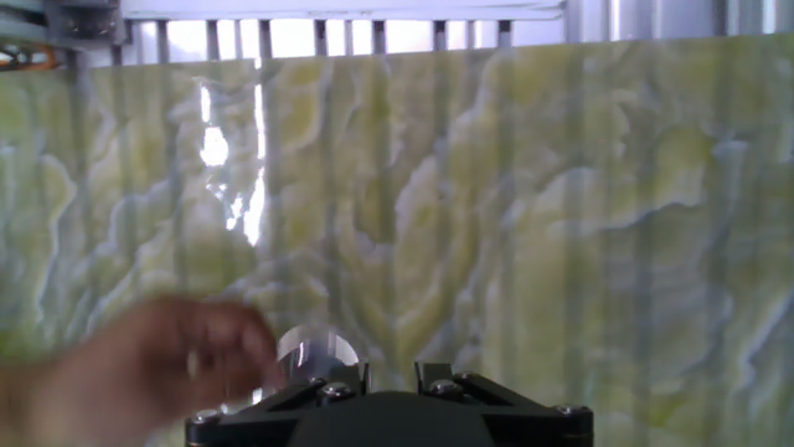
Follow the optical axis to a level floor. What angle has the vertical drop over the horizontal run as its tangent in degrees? roughly 73°
